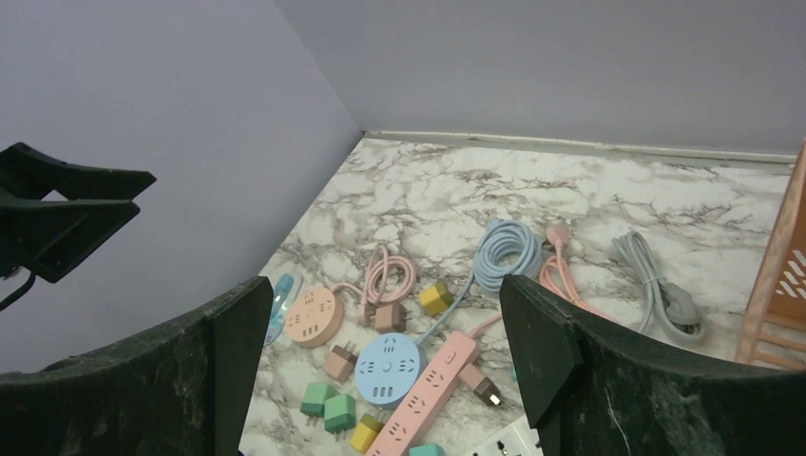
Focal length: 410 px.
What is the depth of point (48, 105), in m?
0.634
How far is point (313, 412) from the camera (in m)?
0.622
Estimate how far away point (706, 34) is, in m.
0.518
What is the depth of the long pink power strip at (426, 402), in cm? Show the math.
Physical size: about 4.8 cm
Endpoints: (410, 390), (439, 411)
Size in pixels = sqrt((439 - 410)^2 + (411 - 390)^2) = 36 px
Depth = focal length * physical size / size in pixels = 410 * 4.8 / 36 = 54.7 cm
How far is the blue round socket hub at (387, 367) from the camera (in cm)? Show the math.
Physical size: about 10.7 cm
Endpoints: (365, 398), (409, 337)
Size in pixels = sqrt((409 - 365)^2 + (398 - 337)^2) = 75 px
Depth = focal length * physical size / size in pixels = 410 * 10.7 / 75 = 58.5 cm
